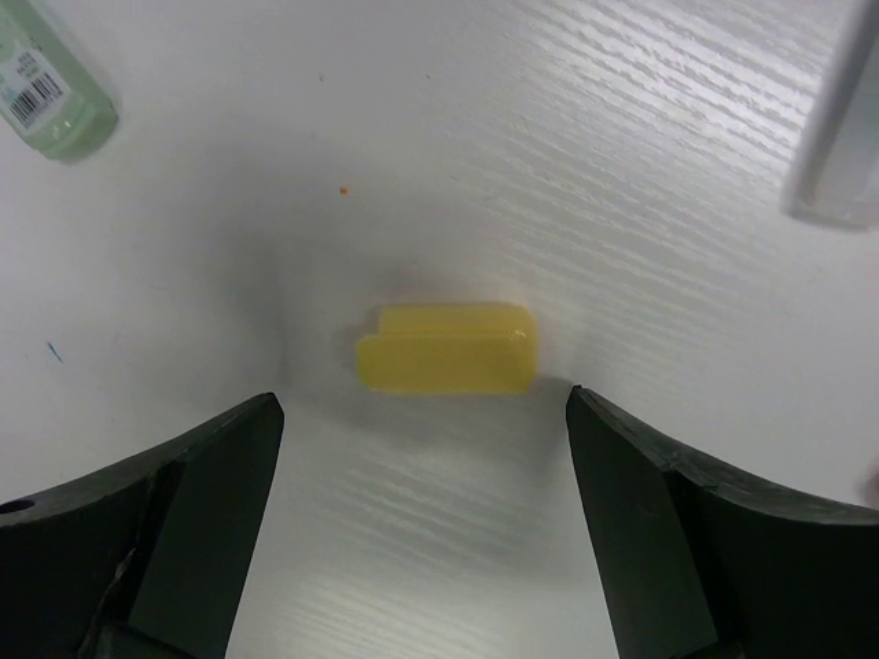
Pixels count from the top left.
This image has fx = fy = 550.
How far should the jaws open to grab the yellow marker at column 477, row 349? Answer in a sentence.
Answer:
Measured across, the yellow marker at column 477, row 349 comes to 23 millimeters.
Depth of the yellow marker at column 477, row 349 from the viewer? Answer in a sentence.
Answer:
The image puts the yellow marker at column 477, row 349 at a depth of 138 millimeters.
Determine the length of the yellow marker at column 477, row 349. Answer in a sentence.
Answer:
The maximum extent of the yellow marker at column 477, row 349 is roughly 47 millimeters.
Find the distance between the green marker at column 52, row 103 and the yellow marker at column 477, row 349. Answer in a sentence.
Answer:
Between the green marker at column 52, row 103 and the yellow marker at column 477, row 349, the distance is 114 millimeters.
